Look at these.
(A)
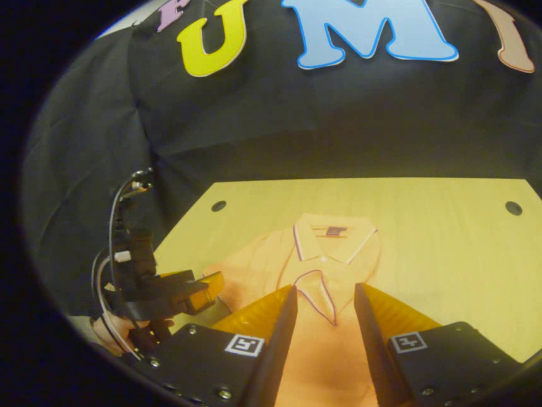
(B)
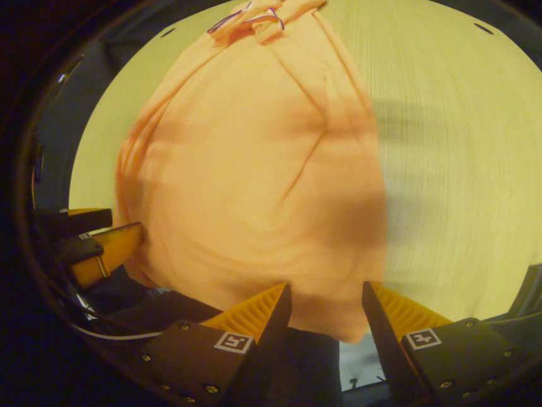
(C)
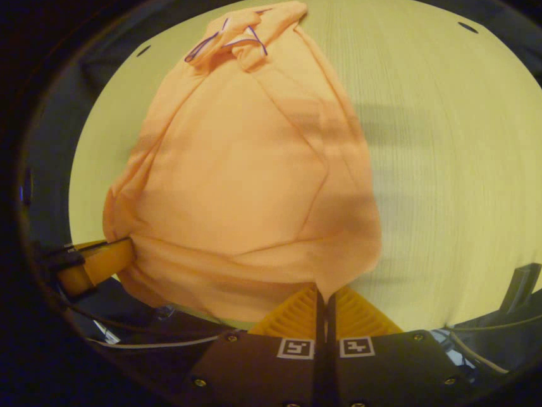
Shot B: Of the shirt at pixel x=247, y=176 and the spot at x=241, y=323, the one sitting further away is the shirt at pixel x=247, y=176.
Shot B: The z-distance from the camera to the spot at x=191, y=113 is 18.0 centimetres.
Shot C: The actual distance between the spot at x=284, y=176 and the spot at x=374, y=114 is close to 10.4 centimetres.
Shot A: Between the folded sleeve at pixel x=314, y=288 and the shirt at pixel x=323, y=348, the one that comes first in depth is the shirt.
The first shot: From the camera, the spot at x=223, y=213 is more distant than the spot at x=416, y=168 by 18.0 centimetres.
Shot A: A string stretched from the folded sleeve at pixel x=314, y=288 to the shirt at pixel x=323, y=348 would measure 12.2 centimetres.
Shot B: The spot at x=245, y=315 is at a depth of 10.3 centimetres.
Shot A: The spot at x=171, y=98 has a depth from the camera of 59.0 centimetres.
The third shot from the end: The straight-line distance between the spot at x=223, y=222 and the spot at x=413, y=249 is 48.8 centimetres.
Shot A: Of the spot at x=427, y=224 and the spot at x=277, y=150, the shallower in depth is the spot at x=427, y=224.
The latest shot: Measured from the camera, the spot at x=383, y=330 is 6.9 centimetres away.
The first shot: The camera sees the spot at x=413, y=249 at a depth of 30.1 centimetres.
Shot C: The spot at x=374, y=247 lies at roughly 14.2 centimetres from the camera.
